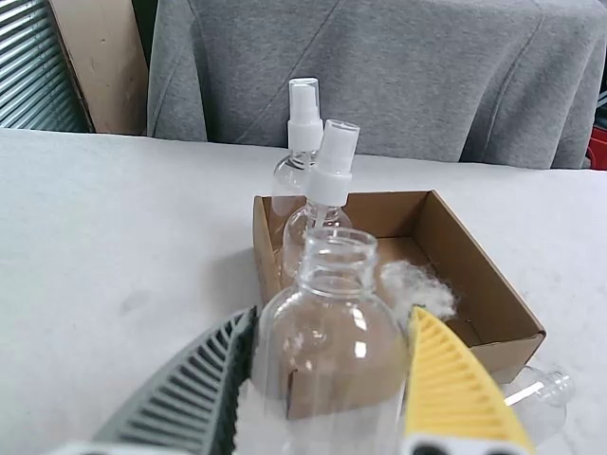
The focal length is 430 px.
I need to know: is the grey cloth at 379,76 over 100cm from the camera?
no
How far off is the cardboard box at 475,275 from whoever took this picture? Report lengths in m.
approx. 0.303m
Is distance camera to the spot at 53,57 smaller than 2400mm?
yes
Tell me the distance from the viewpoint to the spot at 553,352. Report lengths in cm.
approx. 31.2cm
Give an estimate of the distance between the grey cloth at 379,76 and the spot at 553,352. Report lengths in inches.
approx. 11.7in
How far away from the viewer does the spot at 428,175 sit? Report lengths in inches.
approx. 19.0in
